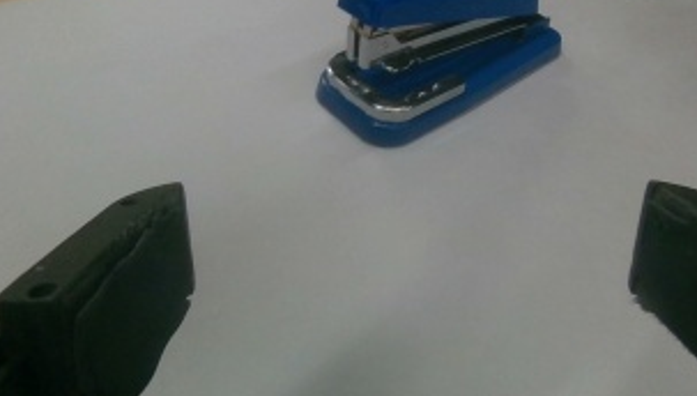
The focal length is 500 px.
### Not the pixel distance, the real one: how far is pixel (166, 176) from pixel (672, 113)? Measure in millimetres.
234 millimetres

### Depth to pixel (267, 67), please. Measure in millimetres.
254 millimetres

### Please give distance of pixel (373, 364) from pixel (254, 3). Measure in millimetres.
233 millimetres

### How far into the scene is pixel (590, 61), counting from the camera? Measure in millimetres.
264 millimetres

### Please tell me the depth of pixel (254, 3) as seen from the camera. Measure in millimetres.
299 millimetres

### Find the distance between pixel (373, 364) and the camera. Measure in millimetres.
150 millimetres

